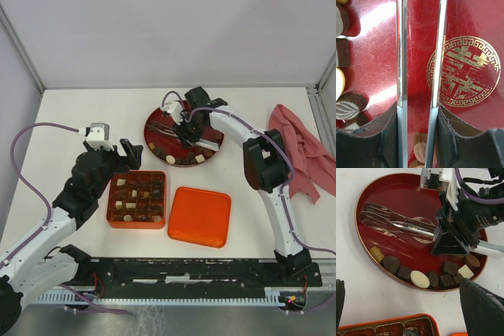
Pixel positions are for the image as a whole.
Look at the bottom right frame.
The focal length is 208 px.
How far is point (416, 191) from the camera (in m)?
0.51
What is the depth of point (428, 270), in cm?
40.6
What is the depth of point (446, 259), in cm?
43.5
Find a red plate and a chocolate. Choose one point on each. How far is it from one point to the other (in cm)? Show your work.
Red plate: at (398, 194), depth ≈ 48.7 cm
Chocolate: at (420, 279), depth ≈ 37.6 cm
Offset in the image plane ≈ 19.2 cm
Depth offset = 48.7 − 37.6 = 11.1 cm
Total distance = √(offset in the image plane² + depth offset²) = √(19.2² + 11.1²) = 22.2 cm
